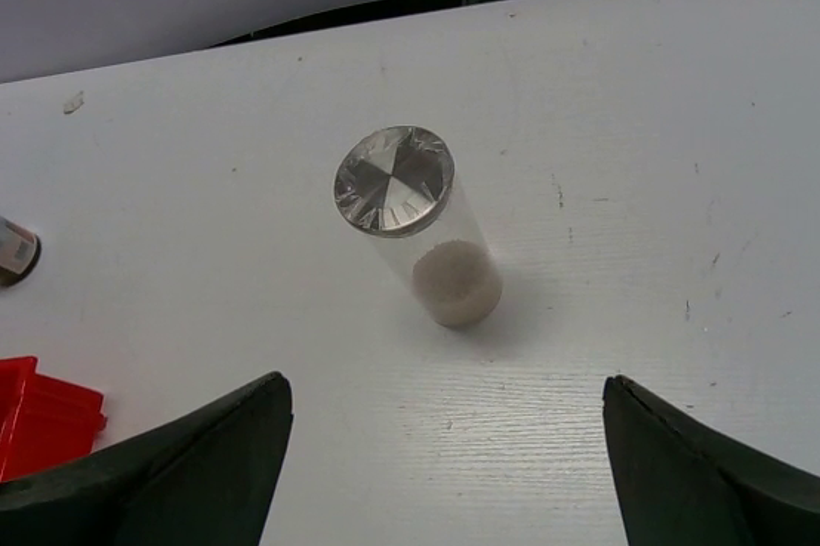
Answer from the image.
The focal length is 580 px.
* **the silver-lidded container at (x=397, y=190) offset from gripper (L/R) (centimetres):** 3.4 to the left
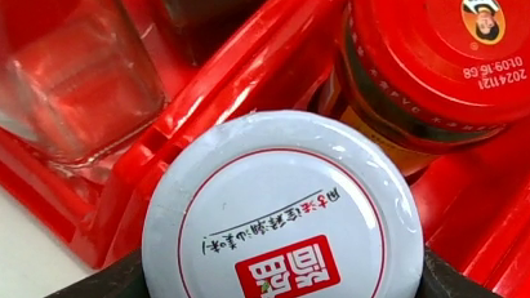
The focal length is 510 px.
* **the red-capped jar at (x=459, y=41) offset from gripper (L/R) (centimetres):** 4.6 to the right
